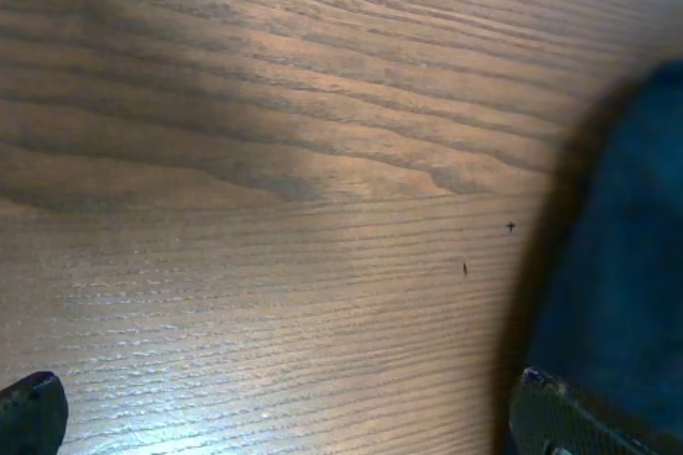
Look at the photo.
Would a 8 cm advance of the TCP along its approach vector fall short of the blue cloth at (645, 322)? (Y/N)
Y
Relative to the TCP, is the blue cloth at (645, 322) off to the right? (Y/N)
Y
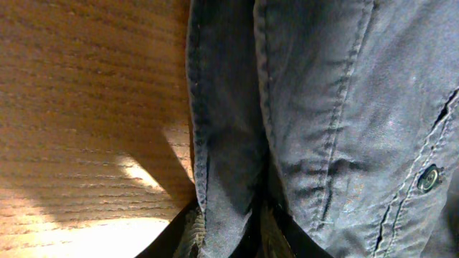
Relative to the TCP, is the garment at (323, 75) off to the right? (Y/N)
Y
